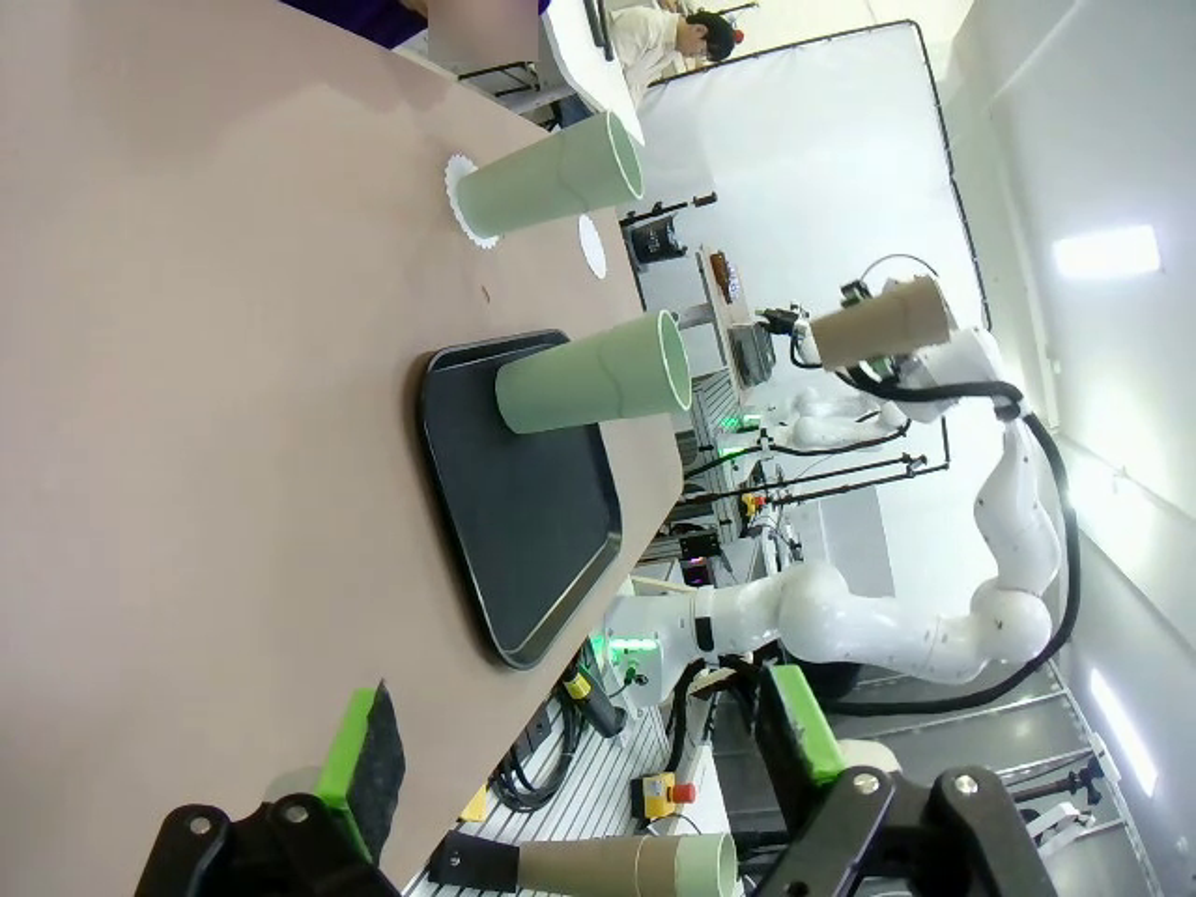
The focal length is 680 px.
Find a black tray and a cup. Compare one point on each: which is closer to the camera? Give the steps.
Black tray: at (529, 503), depth ≈ 61.3 cm
Cup: at (625, 372), depth ≈ 53.6 cm
Depths: 53.6 < 61.3
Answer: cup
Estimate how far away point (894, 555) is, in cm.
338.7
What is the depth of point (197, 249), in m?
0.31
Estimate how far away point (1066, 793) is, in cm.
260.9
